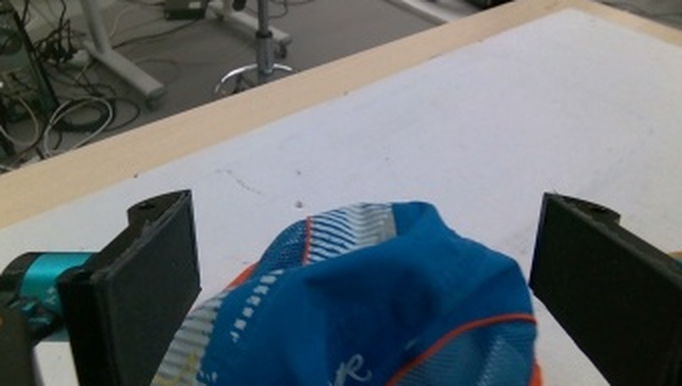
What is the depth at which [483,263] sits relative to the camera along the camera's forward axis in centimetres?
17.8

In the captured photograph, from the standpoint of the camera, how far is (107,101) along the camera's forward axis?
1423 mm

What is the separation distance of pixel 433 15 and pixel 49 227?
7.030 feet

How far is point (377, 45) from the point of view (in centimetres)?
189.3

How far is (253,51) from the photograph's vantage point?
5.836 ft

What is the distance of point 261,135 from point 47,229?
16.6 centimetres

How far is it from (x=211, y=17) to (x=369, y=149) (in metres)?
1.92

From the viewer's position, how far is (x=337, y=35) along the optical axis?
6.348 feet

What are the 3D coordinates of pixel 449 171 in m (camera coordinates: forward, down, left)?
(0.339, -0.017, -0.083)

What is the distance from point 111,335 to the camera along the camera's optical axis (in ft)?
0.21

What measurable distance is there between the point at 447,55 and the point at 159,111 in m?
1.20

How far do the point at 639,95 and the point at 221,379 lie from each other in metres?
0.48

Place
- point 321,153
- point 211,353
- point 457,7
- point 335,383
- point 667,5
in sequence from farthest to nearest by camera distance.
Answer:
point 667,5 → point 457,7 → point 321,153 → point 335,383 → point 211,353

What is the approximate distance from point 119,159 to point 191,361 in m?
0.26

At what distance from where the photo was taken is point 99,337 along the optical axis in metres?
0.06

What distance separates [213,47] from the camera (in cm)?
178.6

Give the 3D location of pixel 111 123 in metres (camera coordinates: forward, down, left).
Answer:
(1.350, -0.224, 0.735)

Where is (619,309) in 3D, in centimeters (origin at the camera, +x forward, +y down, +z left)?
(7.8, 2.0, -4.9)

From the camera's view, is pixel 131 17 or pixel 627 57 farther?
pixel 131 17

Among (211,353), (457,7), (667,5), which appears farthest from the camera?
(667,5)

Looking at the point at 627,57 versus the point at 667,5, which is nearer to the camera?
the point at 627,57

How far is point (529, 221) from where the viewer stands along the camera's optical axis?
12.05 inches

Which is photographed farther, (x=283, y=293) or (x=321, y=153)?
(x=321, y=153)
